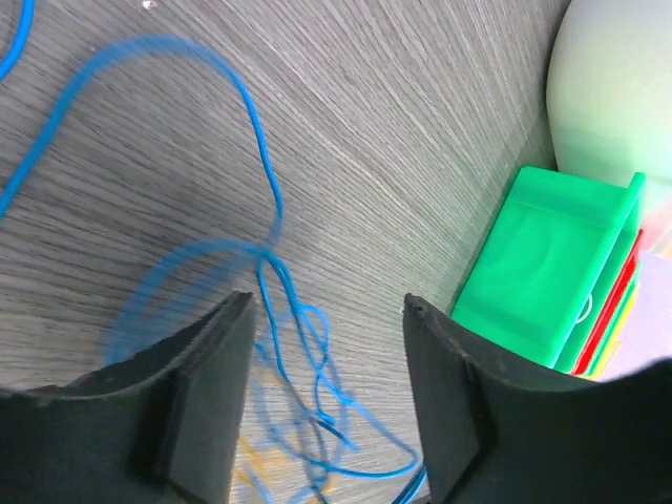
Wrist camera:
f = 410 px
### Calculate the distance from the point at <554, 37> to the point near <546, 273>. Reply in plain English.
Straight-line distance, the point at <554, 37> to the point near <546, 273>: 16.2 cm.

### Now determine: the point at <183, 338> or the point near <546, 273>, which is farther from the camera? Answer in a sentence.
Depth comparison of the point at <183, 338> and the point near <546, 273>: the farther is the point near <546, 273>.

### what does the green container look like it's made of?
plastic, by the look of it

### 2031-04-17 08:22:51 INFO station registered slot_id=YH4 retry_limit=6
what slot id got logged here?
the logged slot id is YH4.

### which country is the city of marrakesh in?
marrakesh is in morocco.

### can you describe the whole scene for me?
a grey surface with a streaky wood-like grain fills most of the view, and loops of thin blue cord run across its left side and down to the bottom. two dark gripper fingers poke in from the lower edge. on the right there are green, red and yellow plastic pieces next to a big rounded whitish object.

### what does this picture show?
a close view past two black gripper fingers of tangled blue cord on a grey, wood-grained surface, with colorful plastic containers off to the right.

